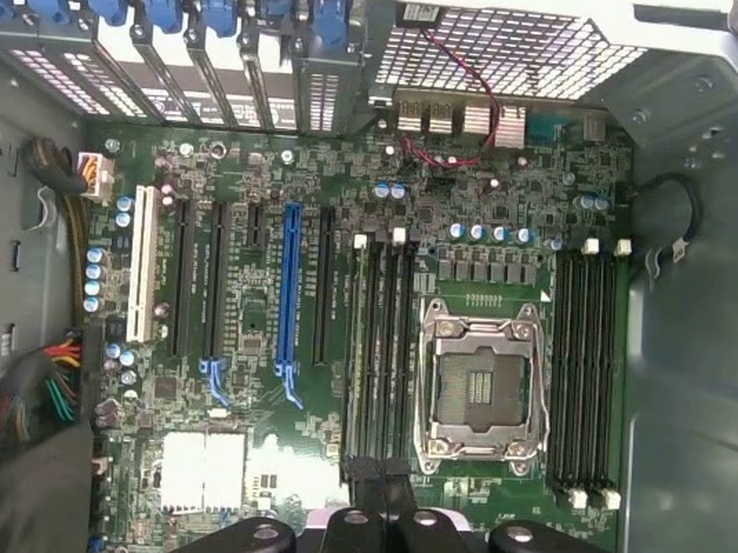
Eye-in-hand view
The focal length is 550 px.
**Question:** How far is the point at (271, 170) beyond the point at (351, 102) as seen from the camera (cm)? Tell me briefly.
**Answer:** Something like 5.7 centimetres.

**Question:** Which of these two is further from the camera: the point at (730, 213), the point at (102, 217)? Answer in a sentence.
**Answer:** The more distant is the point at (102, 217).

**Question:** How far does the camera sit from the point at (428, 364) (cm)? Tell me briefly.
**Answer:** Roughly 32.1 centimetres from the viewpoint.

